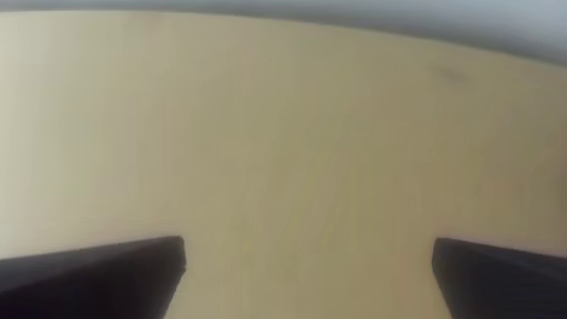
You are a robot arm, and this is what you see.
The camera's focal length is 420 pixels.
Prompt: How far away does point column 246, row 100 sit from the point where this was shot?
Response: 33.7 centimeters

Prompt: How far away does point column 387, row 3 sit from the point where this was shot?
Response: 45.7 centimeters

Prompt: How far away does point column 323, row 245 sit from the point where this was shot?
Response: 27.4 centimeters

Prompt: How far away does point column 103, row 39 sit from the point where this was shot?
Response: 38.9 centimeters

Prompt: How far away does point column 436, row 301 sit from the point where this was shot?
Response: 24.9 centimeters

